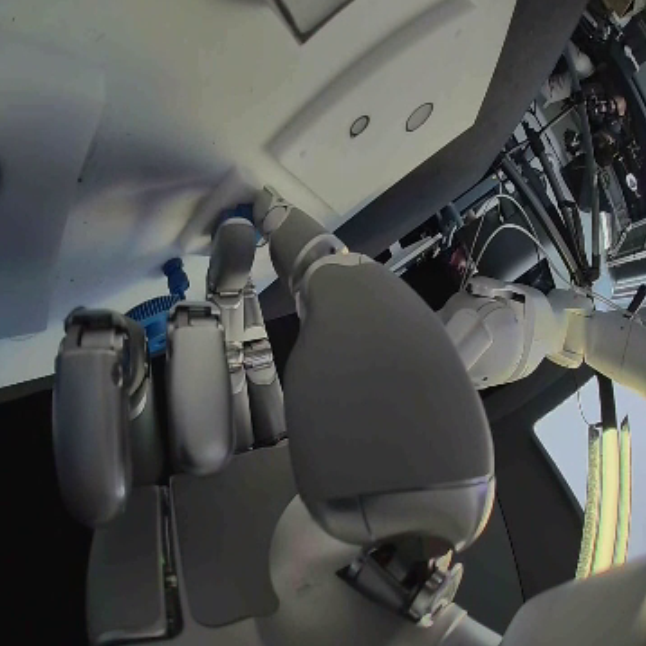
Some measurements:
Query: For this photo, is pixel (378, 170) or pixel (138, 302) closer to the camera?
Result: pixel (138, 302)
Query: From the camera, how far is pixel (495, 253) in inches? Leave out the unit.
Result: 44.4
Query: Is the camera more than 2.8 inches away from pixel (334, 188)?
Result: Yes
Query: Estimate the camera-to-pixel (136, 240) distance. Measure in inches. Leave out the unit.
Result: 3.7
